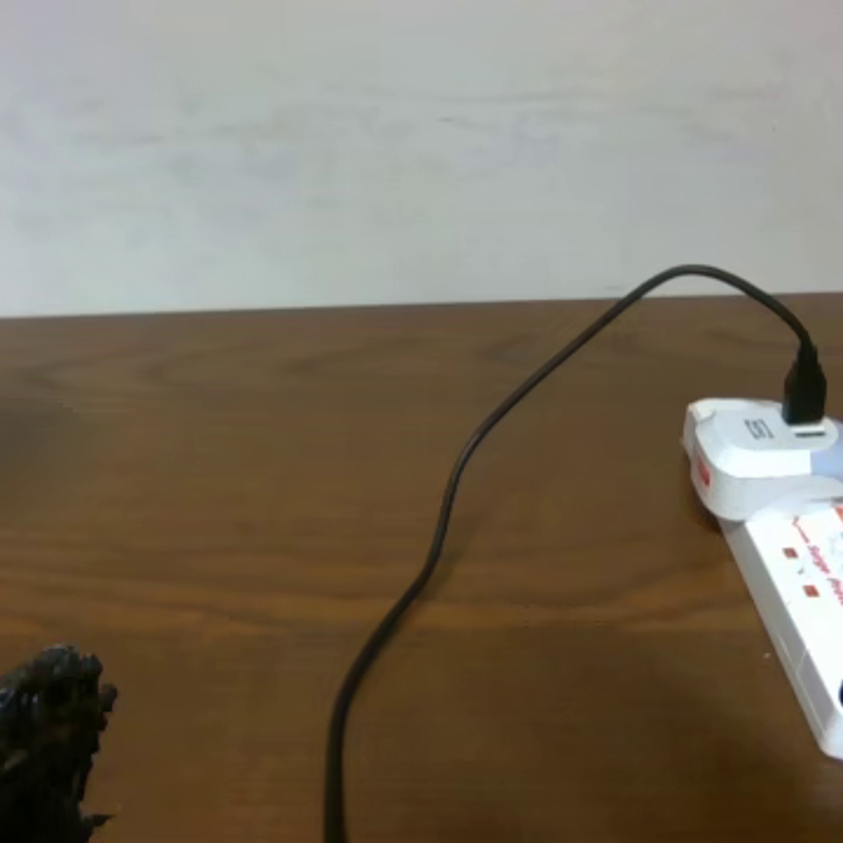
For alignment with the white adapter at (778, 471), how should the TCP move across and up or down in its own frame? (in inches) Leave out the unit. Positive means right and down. [5.5, 3.3]
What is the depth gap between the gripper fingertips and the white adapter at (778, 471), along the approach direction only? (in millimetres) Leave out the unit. 214
